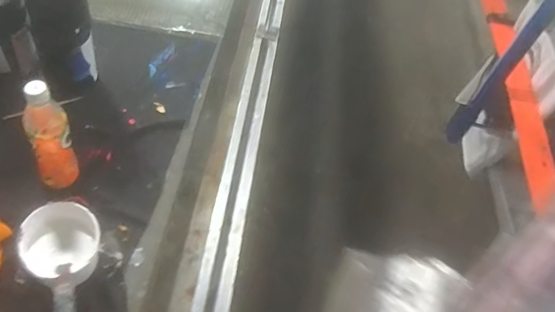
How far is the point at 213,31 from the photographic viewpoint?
3.574 ft

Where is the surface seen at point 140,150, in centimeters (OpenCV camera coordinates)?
(-25.6, -1.1, 82.8)

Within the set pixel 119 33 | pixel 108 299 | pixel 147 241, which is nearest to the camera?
pixel 108 299

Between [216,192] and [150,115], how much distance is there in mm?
227

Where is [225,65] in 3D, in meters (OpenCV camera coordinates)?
(-0.116, -0.197, 0.999)

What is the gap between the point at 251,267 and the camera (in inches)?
68.18

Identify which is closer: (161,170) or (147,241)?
(147,241)

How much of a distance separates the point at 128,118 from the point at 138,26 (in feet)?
0.971

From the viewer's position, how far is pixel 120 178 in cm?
78.4

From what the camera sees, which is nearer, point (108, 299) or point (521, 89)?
point (108, 299)

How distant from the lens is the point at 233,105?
0.901 metres

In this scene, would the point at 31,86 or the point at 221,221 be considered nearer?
the point at 31,86

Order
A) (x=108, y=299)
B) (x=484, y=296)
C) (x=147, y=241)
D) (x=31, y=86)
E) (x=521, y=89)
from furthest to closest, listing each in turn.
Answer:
(x=521, y=89) → (x=147, y=241) → (x=108, y=299) → (x=31, y=86) → (x=484, y=296)

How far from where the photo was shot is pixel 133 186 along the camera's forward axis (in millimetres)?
779

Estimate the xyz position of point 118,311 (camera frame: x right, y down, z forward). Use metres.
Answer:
(-0.231, 0.225, 0.646)

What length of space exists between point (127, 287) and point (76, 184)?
21.5cm

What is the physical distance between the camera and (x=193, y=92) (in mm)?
931

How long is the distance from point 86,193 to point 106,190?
3.5 centimetres

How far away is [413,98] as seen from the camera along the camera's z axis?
2313 millimetres

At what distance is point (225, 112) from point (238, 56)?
0.589 feet

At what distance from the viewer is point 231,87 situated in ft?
3.097

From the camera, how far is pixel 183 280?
0.692 meters

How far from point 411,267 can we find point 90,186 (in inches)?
23.58
